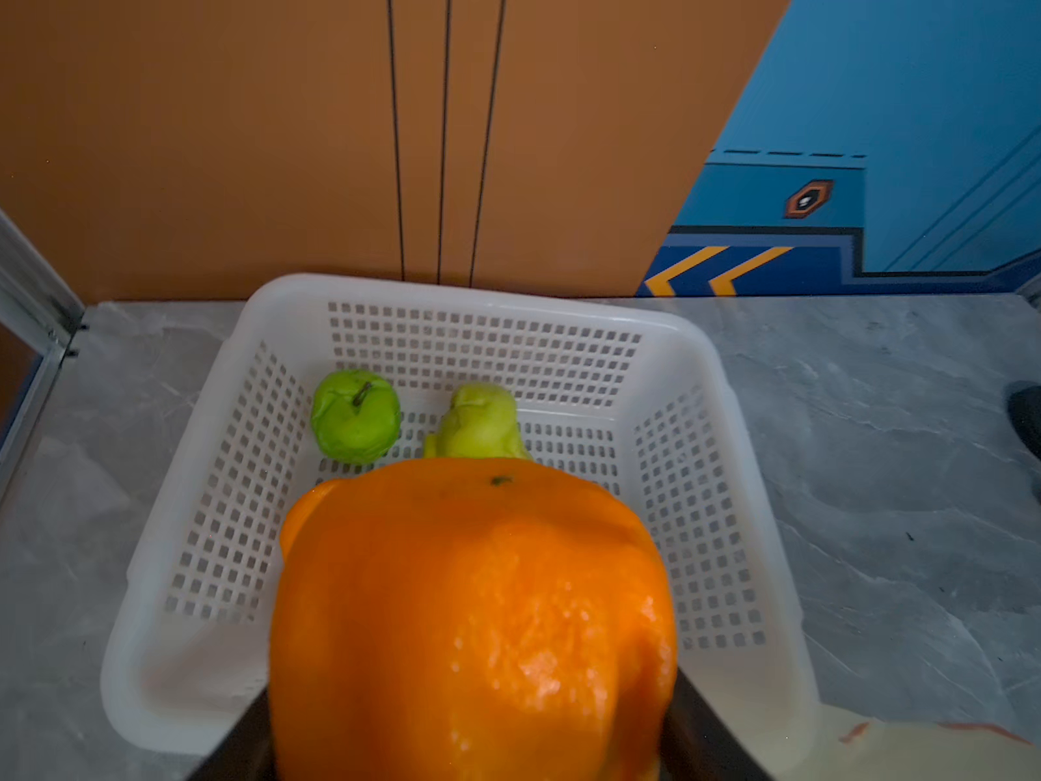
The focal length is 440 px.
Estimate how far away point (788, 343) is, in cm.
49.4
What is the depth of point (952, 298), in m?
0.56
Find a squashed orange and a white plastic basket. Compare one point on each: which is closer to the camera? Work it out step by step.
Squashed orange: pixel (475, 641), depth ~ 5.4 cm
White plastic basket: pixel (631, 416), depth ~ 39.4 cm
Comparison: 5.4 < 39.4
Closer: squashed orange
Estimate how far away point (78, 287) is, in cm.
41.9
